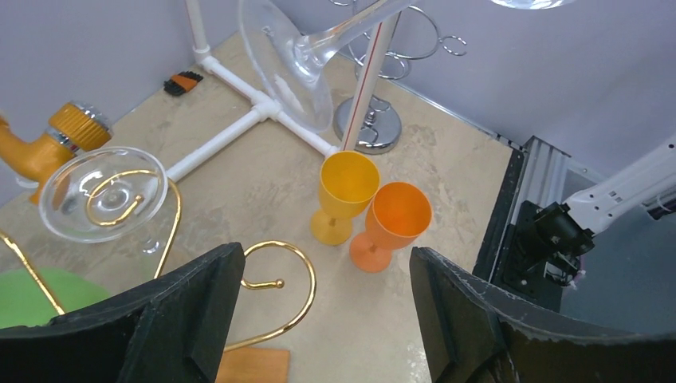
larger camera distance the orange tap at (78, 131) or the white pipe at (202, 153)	the white pipe
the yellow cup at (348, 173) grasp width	2.7 inches
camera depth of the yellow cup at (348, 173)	19.9 inches
